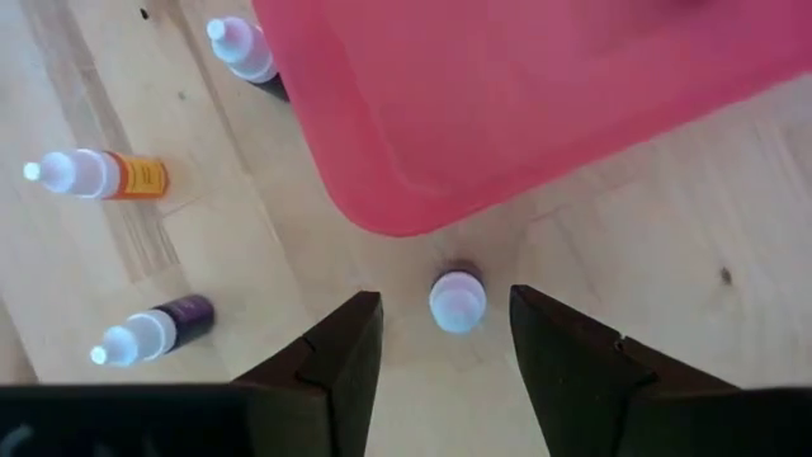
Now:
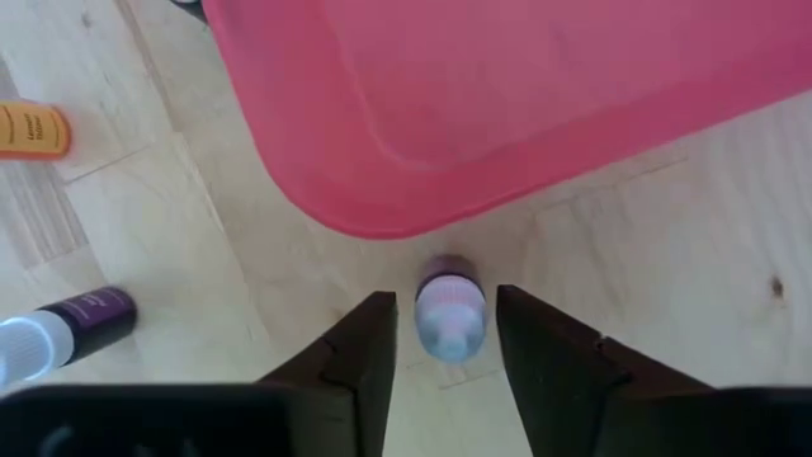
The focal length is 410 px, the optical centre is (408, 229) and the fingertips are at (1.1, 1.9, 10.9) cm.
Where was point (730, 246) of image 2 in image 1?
[684, 244]
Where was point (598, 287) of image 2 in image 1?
[580, 280]
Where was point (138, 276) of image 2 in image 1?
[217, 285]
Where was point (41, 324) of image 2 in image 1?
[156, 319]
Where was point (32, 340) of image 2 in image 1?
[152, 330]
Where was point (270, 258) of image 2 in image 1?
[318, 268]
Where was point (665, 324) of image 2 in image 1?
[636, 308]
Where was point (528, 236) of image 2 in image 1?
[521, 242]
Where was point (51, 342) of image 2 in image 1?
[163, 332]
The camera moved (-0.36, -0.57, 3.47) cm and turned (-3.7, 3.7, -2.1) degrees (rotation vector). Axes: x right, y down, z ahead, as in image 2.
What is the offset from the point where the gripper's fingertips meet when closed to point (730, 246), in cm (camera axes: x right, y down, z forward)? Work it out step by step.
Same point in image 1: (684, 244)
Lens distortion: small
Corrected for the turn = (684, 244) rotated by (3.7, -3.7, 2.1) degrees = (647, 227)
Parallax in x = 647 - 730 = -83 px
Pixels from centre = 647 - 408 = 239 px
Depth = (focal length * move right - pixels from centre * move ahead) / parallax = (410 * (-0.36) - 239 * 3.47) / (-83) = (-147.6 - 829.33) / (-83) = -976.93 / (-83) = 11.8 cm
Right of the camera = (x - centre x) * depth / focal length = (730 - 408) * 11.8 / 410 = 9.3 cm
Down from the camera = (y - centre y) * depth / focal length = (246 - 229) * 11.8 / 410 = 0.5 cm
Offset = (right, down, depth) - fingertips = (9.3, 0.5, 11.8) - (1.1, 1.9, 10.9) = (8.2, -1.4, 0.9) cm
Between the fingers? no
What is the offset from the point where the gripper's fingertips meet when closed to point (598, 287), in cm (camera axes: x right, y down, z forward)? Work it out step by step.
Same point in image 1: (580, 280)
Lens distortion: small
Corrected for the turn = (580, 280) rotated by (3.7, -3.7, 2.1) degrees = (547, 258)
Parallax in x = 547 - 598 = -51 px
Pixels from centre = 547 - 408 = 139 px
Depth = (focal length * move right - pixels from centre * move ahead) / parallax = (410 * (-0.36) - 139 * 3.47) / (-51) = (-147.6 - 482.33) / (-51) = -629.93 / (-51) = 12.4 cm
Right of the camera = (x - centre x) * depth / focal length = (598 - 408) * 12.4 / 410 = 5.7 cm
Down from the camera = (y - centre y) * depth / focal length = (287 - 229) * 12.4 / 410 = 1.8 cm
Offset = (right, down, depth) - fingertips = (5.7, 1.8, 12.4) - (1.1, 1.9, 10.9) = (4.6, -0.1, 1.5) cm
Between the fingers? maybe
